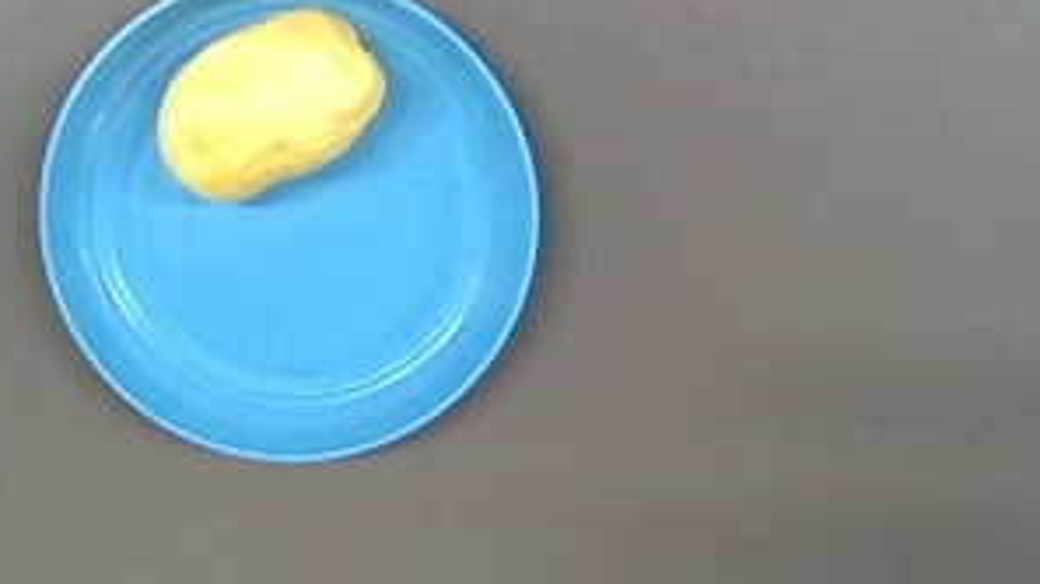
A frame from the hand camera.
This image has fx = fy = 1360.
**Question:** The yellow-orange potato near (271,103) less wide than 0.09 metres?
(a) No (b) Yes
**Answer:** b

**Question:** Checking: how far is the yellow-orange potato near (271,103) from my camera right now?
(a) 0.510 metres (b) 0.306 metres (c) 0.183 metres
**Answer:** a

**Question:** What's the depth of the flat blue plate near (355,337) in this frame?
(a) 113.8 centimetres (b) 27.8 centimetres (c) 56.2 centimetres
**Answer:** c

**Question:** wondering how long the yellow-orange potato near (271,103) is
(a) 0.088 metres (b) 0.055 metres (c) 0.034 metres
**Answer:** a

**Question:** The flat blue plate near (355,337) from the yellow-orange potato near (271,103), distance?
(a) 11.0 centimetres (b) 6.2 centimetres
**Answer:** a

